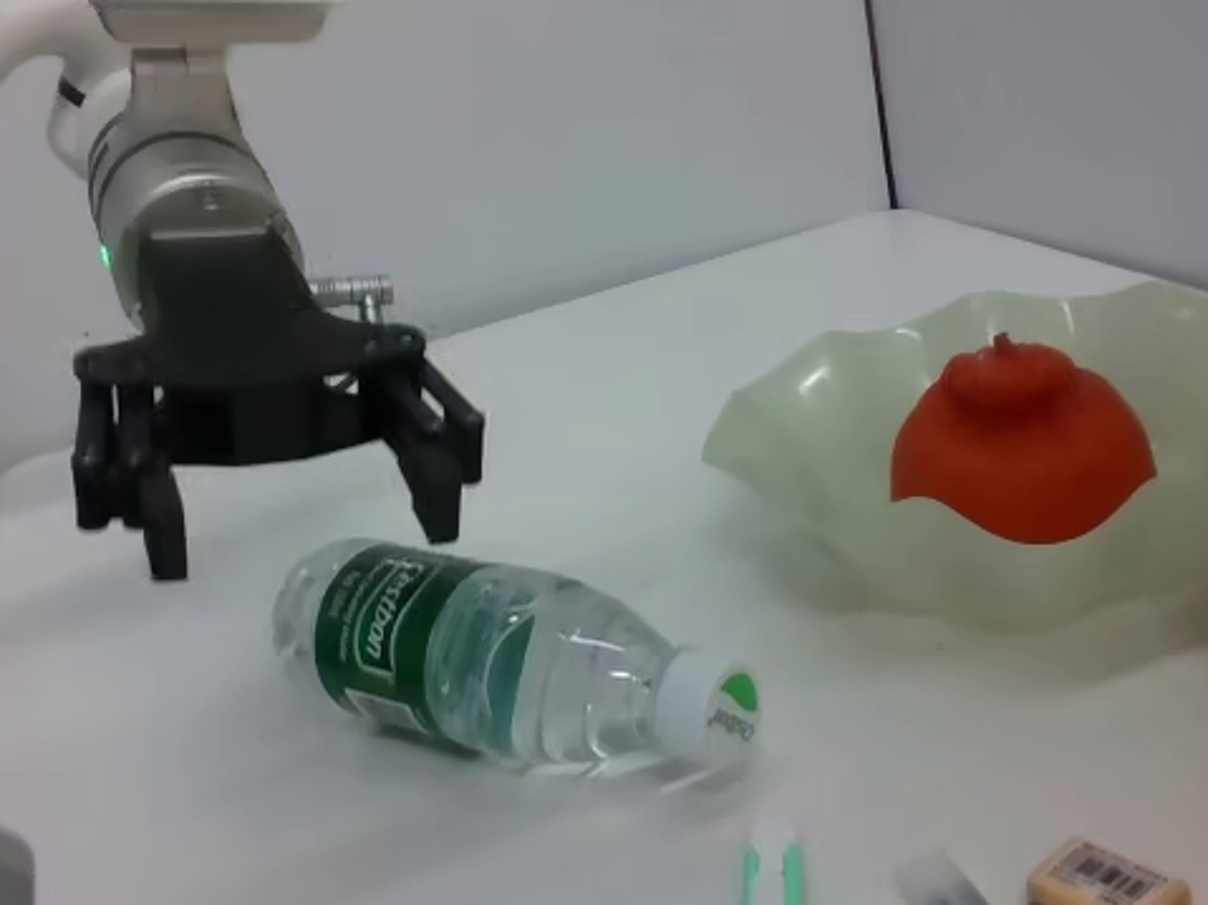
If every pixel's x were replaced by width minus x, which side would the fruit plate at pixel (x=810, y=432) land on, left or right?
Answer:
left
Pulling the fruit plate at pixel (x=810, y=432) toward the side edge of the photo it's farthest from: right or left?
Answer:
left
